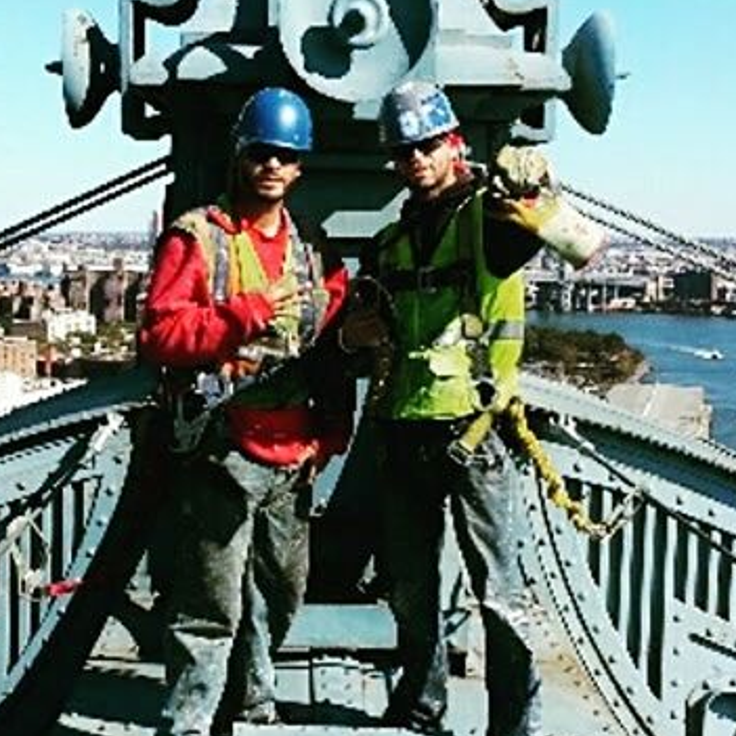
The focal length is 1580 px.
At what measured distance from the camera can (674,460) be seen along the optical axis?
4.98 meters

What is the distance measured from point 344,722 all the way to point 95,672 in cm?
87

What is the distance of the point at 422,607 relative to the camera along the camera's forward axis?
421 cm

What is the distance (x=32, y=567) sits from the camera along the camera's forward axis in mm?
5035

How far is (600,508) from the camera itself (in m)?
5.11

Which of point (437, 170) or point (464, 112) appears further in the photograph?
point (464, 112)

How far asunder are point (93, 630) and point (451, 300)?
1.95m

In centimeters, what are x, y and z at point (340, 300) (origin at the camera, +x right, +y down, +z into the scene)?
(-7, -18, 430)

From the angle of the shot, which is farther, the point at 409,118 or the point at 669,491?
the point at 669,491

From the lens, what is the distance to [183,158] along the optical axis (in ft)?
17.4

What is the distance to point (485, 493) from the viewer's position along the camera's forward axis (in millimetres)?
3951

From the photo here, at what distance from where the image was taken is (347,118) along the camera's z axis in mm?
4848

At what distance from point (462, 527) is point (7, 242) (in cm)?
264

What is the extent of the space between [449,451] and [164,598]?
5.25 ft

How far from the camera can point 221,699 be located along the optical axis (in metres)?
4.25

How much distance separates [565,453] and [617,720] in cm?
84

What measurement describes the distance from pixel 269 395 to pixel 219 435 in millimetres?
167

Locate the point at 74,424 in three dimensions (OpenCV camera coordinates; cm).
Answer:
(-92, 18, 492)

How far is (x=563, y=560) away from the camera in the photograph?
5.08 m

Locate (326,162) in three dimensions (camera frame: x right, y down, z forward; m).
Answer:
(-0.13, -0.66, 5.11)

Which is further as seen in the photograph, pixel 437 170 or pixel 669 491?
pixel 669 491
